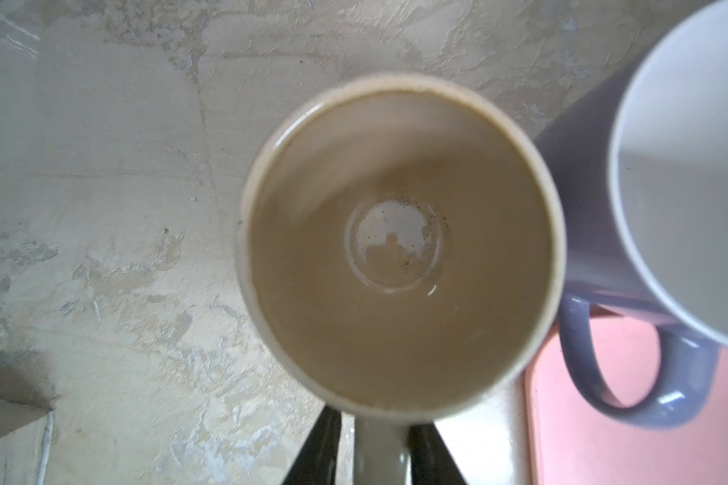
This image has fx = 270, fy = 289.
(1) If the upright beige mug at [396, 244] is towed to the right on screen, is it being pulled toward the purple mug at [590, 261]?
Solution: Yes.
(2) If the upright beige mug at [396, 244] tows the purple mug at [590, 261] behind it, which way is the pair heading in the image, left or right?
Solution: Left.
